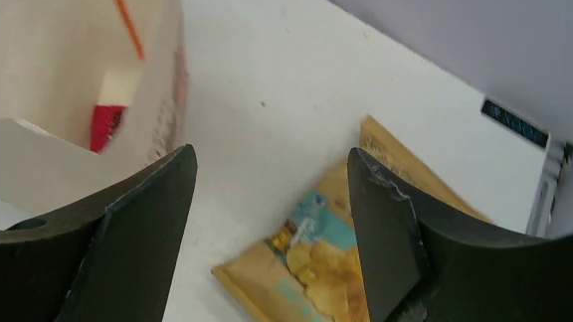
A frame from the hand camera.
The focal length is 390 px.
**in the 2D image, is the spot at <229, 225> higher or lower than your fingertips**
Lower

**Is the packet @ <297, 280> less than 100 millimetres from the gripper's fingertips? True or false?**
False

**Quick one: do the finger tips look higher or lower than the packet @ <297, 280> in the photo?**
Higher

